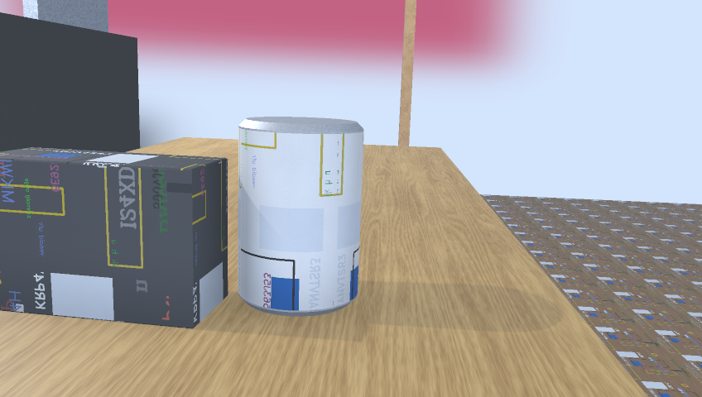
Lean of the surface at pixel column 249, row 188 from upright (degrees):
0 degrees
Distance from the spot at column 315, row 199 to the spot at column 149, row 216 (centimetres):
8.8cm
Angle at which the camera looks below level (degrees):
10 degrees
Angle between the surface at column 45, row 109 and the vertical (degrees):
0 degrees
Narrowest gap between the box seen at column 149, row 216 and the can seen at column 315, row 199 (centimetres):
0.6cm
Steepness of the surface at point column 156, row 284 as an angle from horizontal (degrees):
90 degrees
